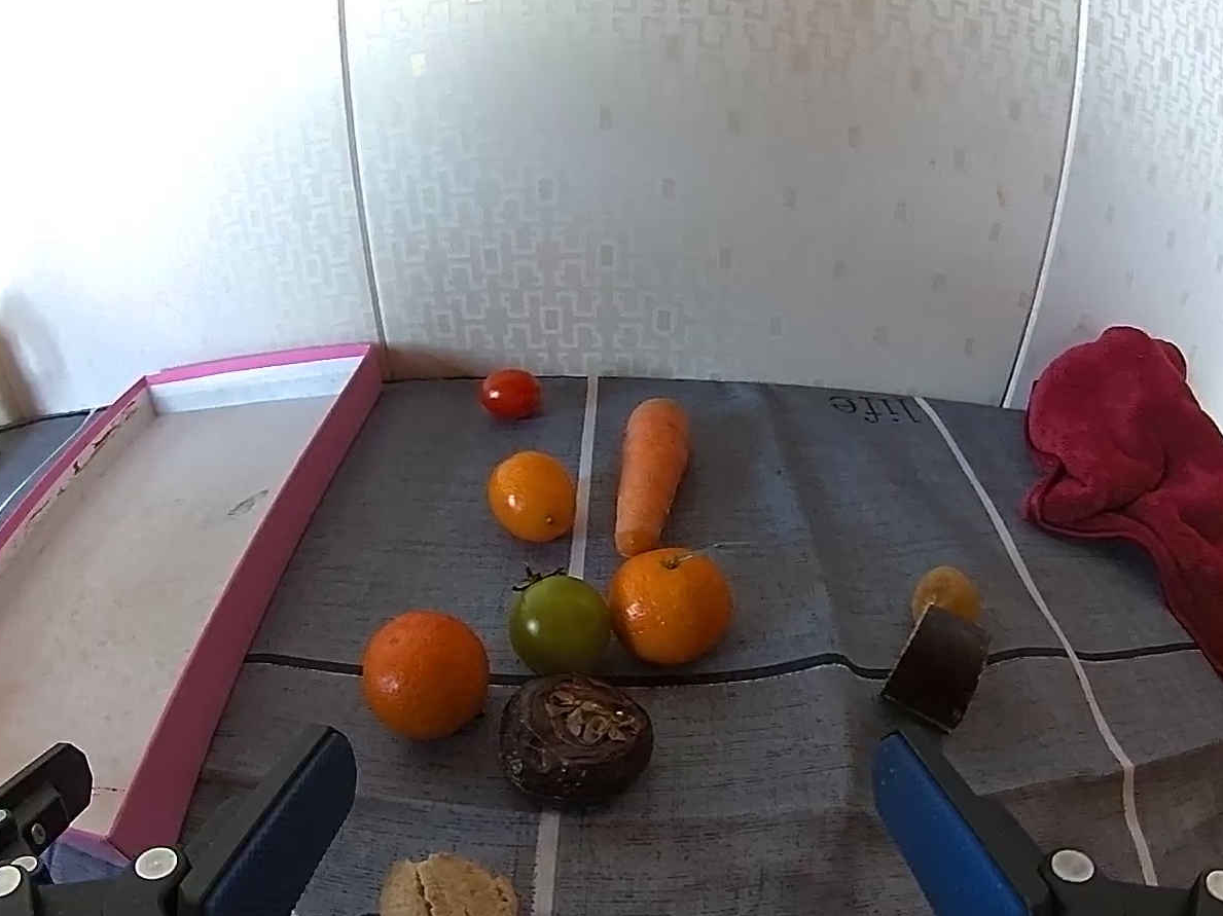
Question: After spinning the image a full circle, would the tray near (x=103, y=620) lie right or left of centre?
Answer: Left

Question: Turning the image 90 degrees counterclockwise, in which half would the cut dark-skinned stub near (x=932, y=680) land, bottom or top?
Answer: Top

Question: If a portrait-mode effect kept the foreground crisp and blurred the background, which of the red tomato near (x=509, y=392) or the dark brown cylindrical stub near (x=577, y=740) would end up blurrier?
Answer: The red tomato

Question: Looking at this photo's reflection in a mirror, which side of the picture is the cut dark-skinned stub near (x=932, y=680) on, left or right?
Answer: Left

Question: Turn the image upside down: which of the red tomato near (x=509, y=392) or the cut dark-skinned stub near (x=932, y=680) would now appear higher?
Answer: The cut dark-skinned stub

